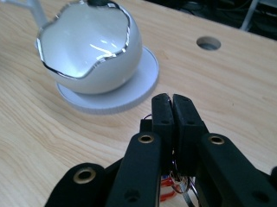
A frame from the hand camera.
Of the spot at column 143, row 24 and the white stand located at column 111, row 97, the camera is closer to the white stand located at column 111, row 97.
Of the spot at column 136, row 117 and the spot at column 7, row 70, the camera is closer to the spot at column 136, row 117.
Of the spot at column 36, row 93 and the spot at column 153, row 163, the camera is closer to the spot at column 153, row 163.
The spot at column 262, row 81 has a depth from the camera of 0.30m.
